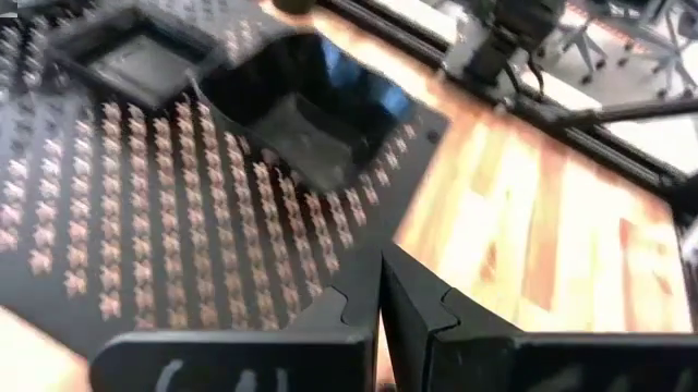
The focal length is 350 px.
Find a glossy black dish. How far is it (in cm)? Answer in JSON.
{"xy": [307, 102], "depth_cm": 20.8}
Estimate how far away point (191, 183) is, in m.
0.169
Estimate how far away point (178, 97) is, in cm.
18.5
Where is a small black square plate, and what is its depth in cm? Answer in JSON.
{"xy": [132, 49], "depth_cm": 19.5}
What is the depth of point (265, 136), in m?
0.187
